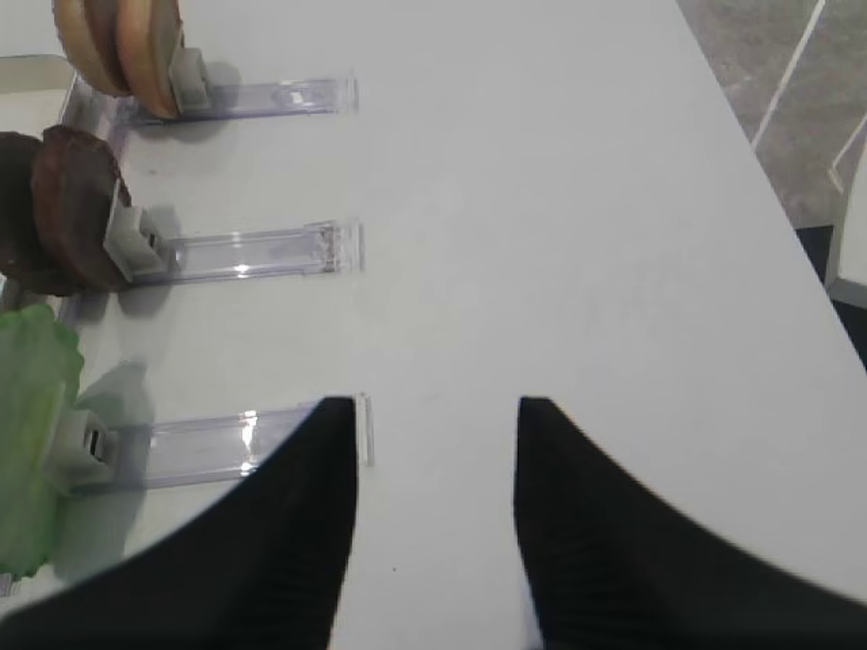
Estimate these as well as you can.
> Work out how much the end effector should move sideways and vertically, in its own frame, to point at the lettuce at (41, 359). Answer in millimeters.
175 mm left, 58 mm down
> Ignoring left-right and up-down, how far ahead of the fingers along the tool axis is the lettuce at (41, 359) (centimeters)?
17.0 cm
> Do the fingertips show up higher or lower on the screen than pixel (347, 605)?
higher
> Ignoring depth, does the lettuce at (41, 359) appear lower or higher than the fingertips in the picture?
higher
